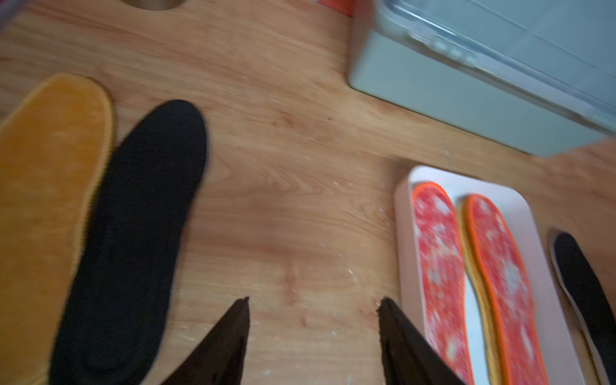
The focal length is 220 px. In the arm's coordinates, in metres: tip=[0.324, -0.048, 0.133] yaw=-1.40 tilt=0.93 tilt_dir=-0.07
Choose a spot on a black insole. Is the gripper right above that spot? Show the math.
Black insole: pixel (140, 233)
Where the gripper would land: (273, 299)
Offset right in the picture ≈ -0.116 m
Offset up in the picture ≈ 0.048 m
Picture right, in the arm's axes = (cos(yaw), sin(yaw)) = (cos(-1.40), sin(-1.40)) = (0.170, -0.985)
Picture up, in the arm's axes = (-sin(yaw), cos(yaw)) = (0.985, 0.170)
Move = offset right × picture right + offset up × picture up = -0.116 × (0.170, -0.985) + 0.048 × (0.985, 0.170) = (0.028, 0.122) m
Target = tip + move = (0.324, -0.048) + (0.028, 0.122) = (0.352, 0.074) m
Length of the move = √(0.028² + 0.122²) = 0.125 m
Lined up (within 0.02 m)? 0.125 ≥ 0.02, so no
